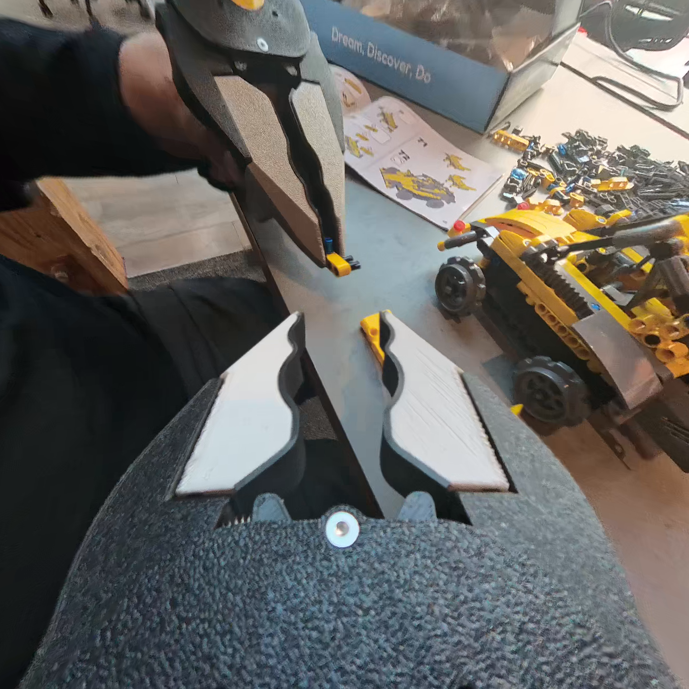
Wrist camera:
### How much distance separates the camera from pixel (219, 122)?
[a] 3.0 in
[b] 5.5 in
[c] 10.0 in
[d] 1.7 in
b

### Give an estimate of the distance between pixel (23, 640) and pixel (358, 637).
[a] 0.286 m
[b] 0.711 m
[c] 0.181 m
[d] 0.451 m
c

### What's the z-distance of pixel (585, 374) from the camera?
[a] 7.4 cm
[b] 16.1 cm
b

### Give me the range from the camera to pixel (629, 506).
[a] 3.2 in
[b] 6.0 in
b

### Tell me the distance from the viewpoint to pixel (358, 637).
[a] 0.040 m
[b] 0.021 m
a

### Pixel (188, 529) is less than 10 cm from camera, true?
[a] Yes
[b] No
a

